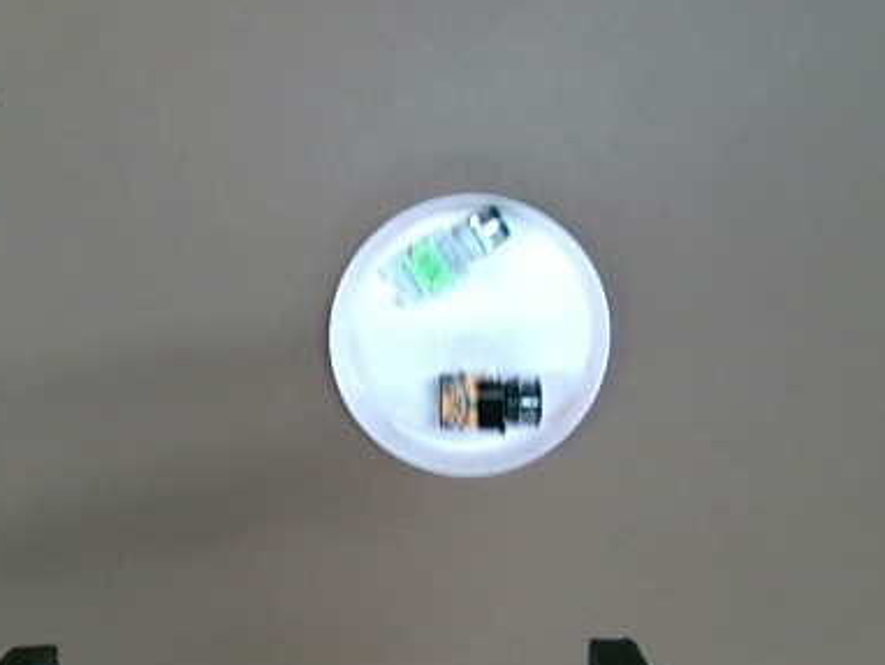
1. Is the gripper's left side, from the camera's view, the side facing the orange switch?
no
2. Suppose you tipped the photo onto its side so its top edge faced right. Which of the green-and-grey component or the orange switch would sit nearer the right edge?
the green-and-grey component
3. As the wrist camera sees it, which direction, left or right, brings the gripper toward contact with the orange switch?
right
